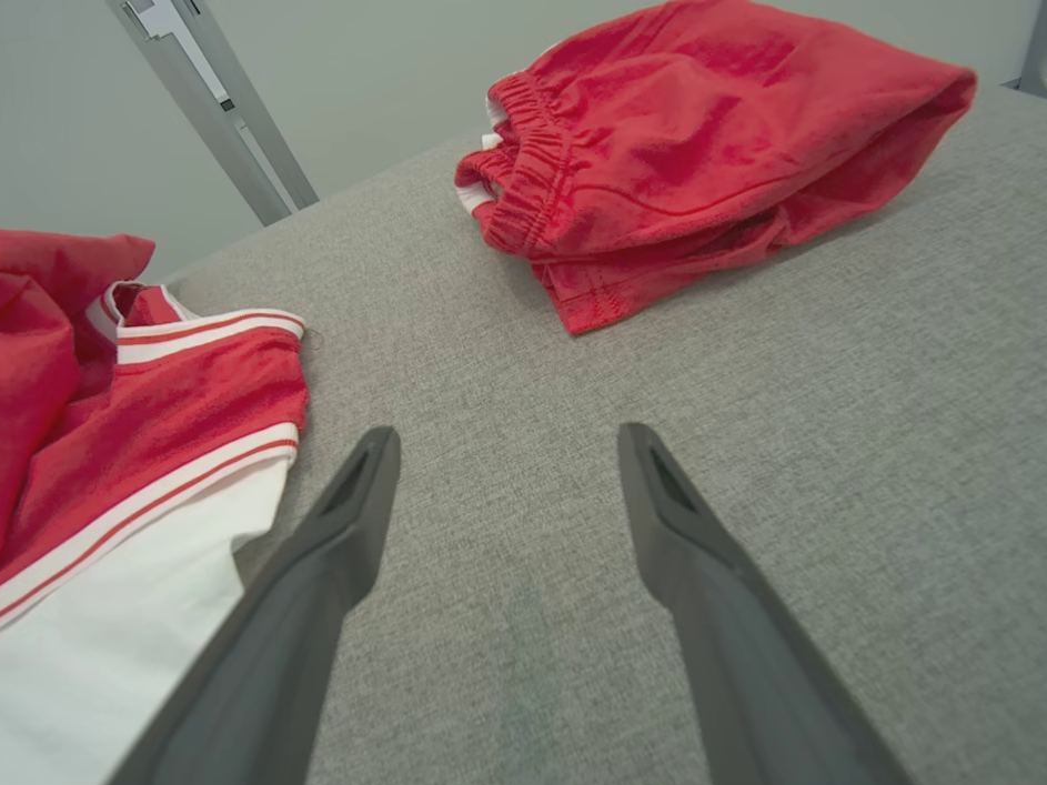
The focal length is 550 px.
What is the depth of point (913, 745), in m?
0.106
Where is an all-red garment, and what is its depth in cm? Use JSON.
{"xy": [717, 126], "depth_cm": 18.8}
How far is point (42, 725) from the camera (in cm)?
15.5
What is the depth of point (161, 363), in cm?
21.8
